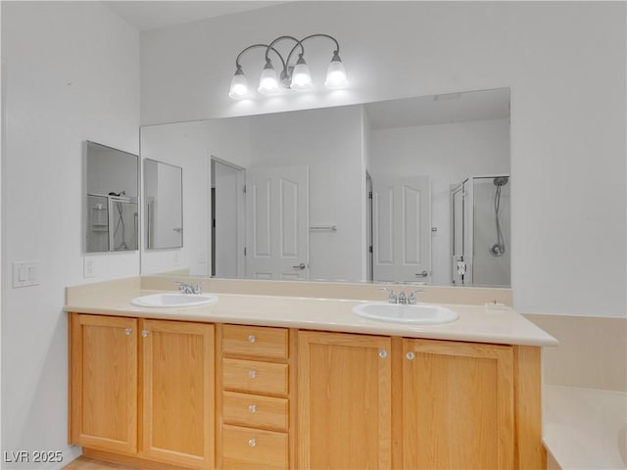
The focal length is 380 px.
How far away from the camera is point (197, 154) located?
2490 mm

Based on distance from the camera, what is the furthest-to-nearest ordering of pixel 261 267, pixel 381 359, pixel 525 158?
1. pixel 261 267
2. pixel 525 158
3. pixel 381 359

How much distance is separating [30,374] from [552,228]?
263 cm

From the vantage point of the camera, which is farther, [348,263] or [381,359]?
[348,263]

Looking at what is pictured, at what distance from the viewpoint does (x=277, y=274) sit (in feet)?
7.52

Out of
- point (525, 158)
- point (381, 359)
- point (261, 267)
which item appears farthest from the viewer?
point (261, 267)

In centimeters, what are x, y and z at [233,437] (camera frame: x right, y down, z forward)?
(-36, 92, 172)

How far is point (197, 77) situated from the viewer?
2.45 metres

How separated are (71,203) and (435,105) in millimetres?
2032

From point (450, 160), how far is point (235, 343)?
4.65 feet

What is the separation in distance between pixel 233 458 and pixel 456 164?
5.88 ft

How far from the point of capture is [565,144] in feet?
6.03

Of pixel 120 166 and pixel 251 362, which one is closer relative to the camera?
pixel 251 362

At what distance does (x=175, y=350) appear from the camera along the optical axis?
183 centimetres

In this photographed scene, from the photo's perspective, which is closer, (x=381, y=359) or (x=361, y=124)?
(x=381, y=359)

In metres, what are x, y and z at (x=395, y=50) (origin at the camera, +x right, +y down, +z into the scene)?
(0.45, -1.01, 2.08)

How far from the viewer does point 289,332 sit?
1676 mm

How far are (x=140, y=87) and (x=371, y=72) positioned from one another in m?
1.56

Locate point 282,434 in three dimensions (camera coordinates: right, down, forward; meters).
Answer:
(-0.13, 0.87, 1.66)

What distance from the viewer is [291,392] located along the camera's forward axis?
1.66m

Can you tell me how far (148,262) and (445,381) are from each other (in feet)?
6.53

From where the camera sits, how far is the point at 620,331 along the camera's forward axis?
1.75 m

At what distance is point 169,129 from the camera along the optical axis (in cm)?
252
